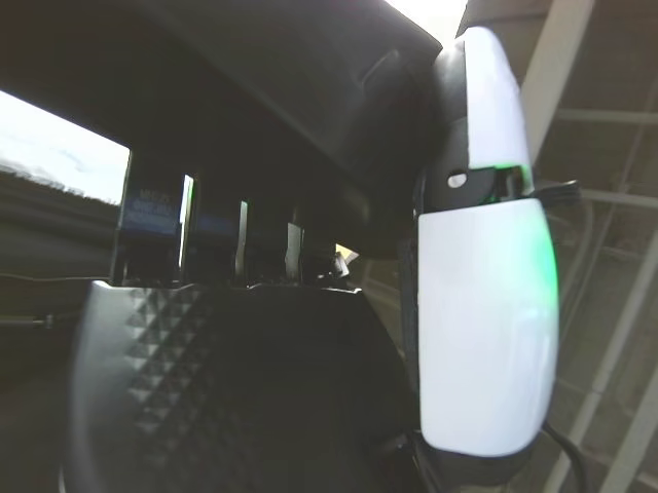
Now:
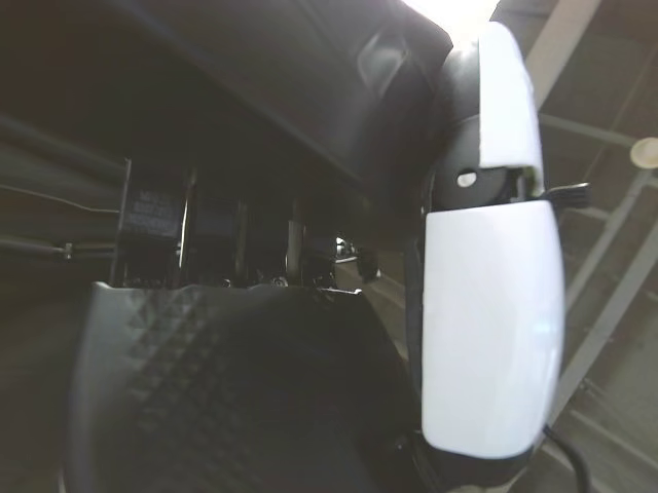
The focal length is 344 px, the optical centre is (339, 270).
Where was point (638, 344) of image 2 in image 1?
out of view
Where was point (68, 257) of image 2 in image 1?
[48, 327]
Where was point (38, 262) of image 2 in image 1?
[18, 337]
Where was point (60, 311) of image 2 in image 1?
[40, 384]
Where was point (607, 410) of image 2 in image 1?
out of view
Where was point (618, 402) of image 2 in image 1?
out of view
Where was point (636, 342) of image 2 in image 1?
out of view
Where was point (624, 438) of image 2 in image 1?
out of view
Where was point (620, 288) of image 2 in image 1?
out of view
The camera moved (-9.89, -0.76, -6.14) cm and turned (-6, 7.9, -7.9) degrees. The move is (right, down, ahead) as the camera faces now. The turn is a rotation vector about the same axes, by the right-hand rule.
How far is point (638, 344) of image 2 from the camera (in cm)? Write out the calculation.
Same point in image 1: out of view, so can't triangulate
Estimated depth ~ 197.2 cm
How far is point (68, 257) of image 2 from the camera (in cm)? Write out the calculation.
Same point in image 1: (48, 327)
Lens distortion: too large to triangulate
Estimated depth ~ 49.3 cm
